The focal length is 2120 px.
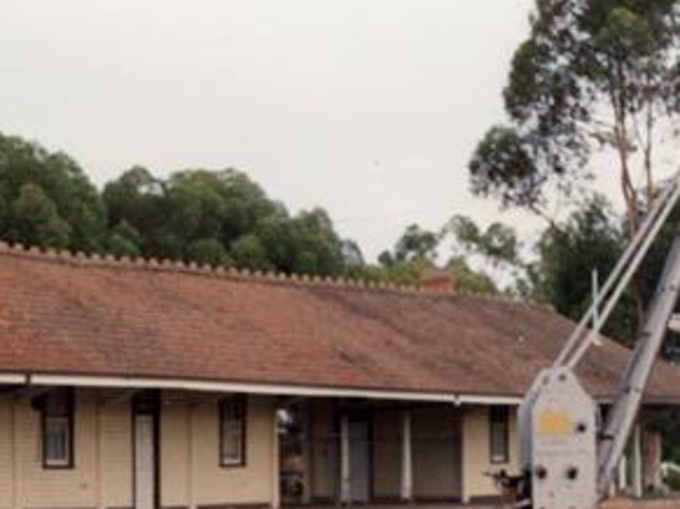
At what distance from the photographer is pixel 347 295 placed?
147 feet

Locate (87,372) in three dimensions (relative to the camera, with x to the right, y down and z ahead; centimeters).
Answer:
(-374, 174, 3124)

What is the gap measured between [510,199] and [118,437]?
29435 millimetres

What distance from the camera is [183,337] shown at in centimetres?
3554

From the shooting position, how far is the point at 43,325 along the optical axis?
108 ft

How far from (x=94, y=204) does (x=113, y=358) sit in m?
28.3

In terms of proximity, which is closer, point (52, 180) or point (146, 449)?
point (146, 449)

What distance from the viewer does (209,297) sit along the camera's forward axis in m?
39.4

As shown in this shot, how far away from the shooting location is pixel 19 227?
186 feet

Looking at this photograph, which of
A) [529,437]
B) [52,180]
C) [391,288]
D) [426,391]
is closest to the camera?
[529,437]

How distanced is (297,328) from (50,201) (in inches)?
762

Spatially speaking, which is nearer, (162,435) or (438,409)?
(162,435)

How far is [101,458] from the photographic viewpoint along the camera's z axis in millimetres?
33574

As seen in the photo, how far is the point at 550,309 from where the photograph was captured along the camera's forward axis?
52752 mm

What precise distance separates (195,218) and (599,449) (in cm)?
3122

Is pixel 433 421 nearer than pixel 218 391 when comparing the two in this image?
No

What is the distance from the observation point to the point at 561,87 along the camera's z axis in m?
60.8

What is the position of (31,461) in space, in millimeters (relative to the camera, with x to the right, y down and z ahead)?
(-4740, 3171, 32288)

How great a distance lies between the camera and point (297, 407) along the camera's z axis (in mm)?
41206

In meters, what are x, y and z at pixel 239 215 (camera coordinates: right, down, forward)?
(-3.10, -1.18, 65.35)

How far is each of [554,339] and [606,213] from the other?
1318 cm

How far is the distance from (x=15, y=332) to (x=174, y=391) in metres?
3.76

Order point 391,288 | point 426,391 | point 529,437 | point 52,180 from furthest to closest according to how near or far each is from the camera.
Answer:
point 52,180, point 391,288, point 426,391, point 529,437
